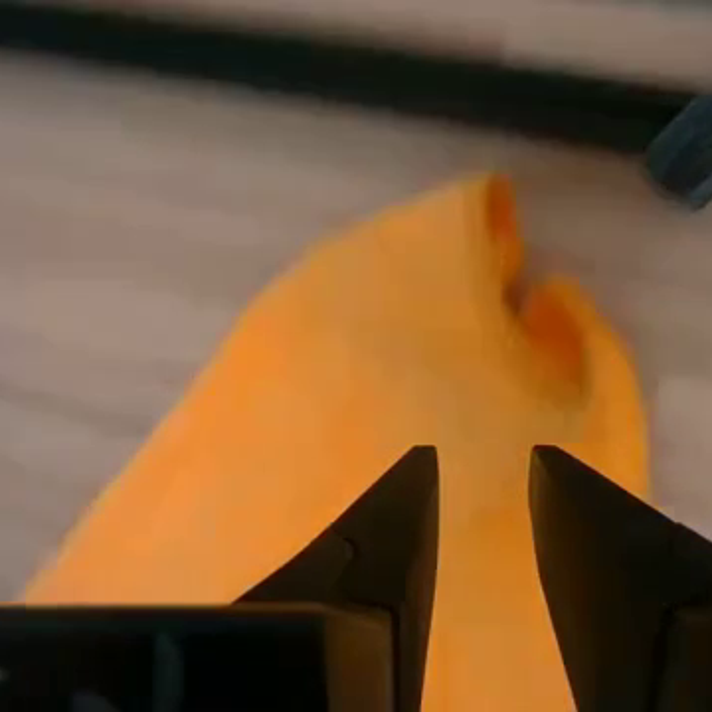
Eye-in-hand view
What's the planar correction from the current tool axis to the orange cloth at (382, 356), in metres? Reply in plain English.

To line the gripper up with the orange cloth at (382, 356) in its own frame, it should move 0.03m left and 0.02m down.

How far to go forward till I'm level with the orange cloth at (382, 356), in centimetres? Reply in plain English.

The approach-axis offset between the TCP and the orange cloth at (382, 356) is 11cm.

